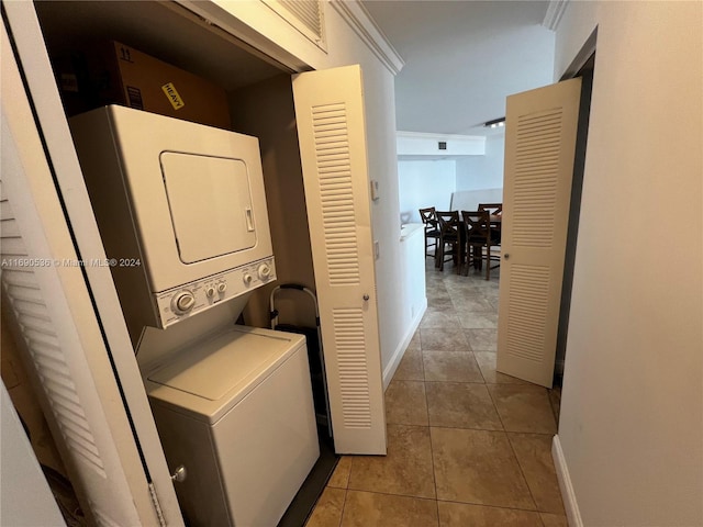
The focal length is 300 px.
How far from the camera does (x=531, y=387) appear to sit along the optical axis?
7.09ft

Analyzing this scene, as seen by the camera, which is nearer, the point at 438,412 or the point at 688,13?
the point at 688,13

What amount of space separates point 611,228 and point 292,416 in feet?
4.77

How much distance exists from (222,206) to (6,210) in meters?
0.60

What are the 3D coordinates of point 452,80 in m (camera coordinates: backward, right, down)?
(-2.80, 0.94, -1.71)

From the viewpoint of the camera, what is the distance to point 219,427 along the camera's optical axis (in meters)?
1.01

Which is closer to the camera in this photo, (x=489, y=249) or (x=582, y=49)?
(x=582, y=49)

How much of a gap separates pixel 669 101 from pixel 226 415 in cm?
152

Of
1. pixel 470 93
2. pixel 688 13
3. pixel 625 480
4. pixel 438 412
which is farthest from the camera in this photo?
pixel 470 93

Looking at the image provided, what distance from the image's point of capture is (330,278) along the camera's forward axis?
1455 mm

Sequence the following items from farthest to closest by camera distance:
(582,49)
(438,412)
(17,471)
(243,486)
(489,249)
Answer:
(489,249)
(438,412)
(582,49)
(243,486)
(17,471)

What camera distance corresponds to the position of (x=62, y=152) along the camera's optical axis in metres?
0.56

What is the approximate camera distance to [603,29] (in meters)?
1.09

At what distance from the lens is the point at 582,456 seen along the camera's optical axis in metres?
1.21

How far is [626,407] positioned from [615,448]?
171mm

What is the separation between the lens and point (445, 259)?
19.1 ft

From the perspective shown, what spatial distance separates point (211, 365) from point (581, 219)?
5.60 ft

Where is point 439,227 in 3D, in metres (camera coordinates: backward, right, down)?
(-5.17, 1.52, -0.62)

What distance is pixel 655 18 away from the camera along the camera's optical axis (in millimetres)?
750

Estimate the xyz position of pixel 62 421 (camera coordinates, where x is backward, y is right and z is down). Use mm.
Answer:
(-788, -760, 414)

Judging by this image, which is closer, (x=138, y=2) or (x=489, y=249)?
(x=138, y=2)

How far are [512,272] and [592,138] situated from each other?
1.08 meters

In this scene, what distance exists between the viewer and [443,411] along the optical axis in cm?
200
